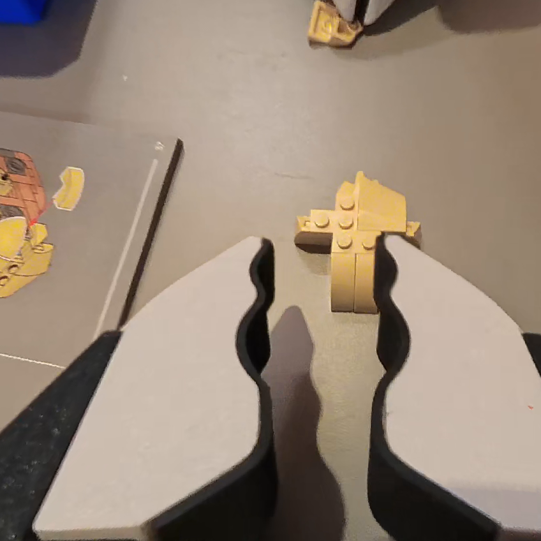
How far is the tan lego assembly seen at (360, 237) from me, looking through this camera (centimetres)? 16.6
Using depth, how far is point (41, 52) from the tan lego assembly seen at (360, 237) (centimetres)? 16.6
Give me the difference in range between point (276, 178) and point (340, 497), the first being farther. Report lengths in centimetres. 4.3
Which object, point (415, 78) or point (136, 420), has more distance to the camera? point (415, 78)
